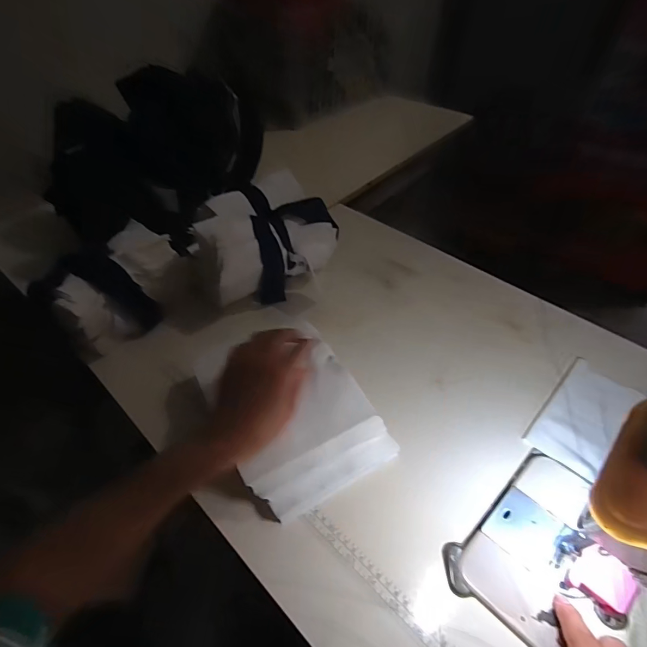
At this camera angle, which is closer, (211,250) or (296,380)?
(296,380)

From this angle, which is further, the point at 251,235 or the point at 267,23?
the point at 267,23

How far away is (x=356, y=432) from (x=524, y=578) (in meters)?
0.197

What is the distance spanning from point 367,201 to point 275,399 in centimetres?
69.4

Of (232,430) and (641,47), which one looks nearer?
(232,430)

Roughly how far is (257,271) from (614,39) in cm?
163.4

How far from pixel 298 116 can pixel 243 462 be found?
3.304ft

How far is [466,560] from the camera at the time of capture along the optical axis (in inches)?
14.09

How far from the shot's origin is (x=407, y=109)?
3.814ft

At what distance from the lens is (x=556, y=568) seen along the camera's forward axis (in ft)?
1.166

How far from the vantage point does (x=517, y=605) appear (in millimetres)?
333

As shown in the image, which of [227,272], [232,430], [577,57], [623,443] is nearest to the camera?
[623,443]

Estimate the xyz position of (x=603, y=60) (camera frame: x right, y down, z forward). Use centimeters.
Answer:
(92.9, -87.3, 152.4)

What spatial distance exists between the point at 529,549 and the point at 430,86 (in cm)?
206.7

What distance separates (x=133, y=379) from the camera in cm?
47.6

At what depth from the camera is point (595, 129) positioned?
5.146 ft

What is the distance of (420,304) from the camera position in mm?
604

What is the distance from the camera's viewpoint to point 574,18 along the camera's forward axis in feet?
5.115

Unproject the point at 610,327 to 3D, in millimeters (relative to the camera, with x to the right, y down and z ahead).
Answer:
(1132, 32, 1685)

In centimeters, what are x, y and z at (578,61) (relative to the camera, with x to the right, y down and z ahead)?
(88.6, -91.2, 158.7)

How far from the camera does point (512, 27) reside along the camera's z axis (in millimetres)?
1704

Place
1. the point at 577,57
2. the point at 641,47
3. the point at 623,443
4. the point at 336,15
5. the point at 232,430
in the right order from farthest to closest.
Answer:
the point at 577,57 > the point at 641,47 > the point at 336,15 > the point at 232,430 > the point at 623,443

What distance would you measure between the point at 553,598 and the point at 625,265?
1593 millimetres
